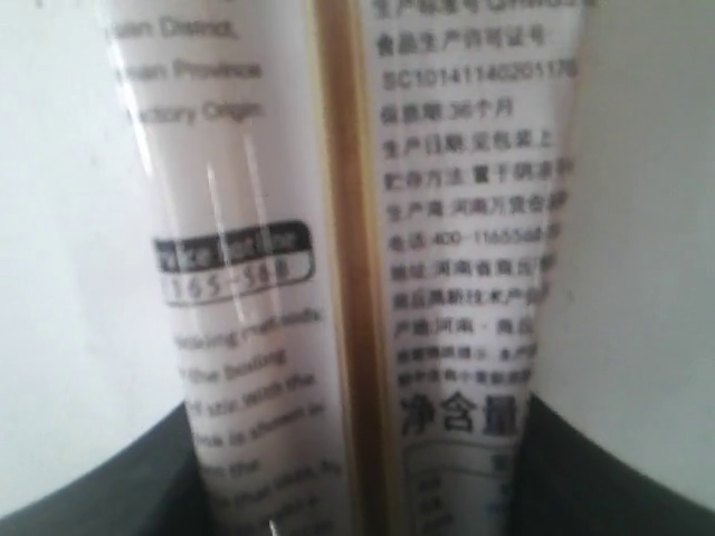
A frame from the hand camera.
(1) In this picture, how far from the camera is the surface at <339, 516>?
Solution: 62 millimetres
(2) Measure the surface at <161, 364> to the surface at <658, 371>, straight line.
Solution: 104 millimetres
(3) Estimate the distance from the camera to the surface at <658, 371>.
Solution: 118 millimetres
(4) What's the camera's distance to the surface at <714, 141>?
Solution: 104 millimetres
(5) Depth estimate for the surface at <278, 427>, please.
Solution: 71 millimetres
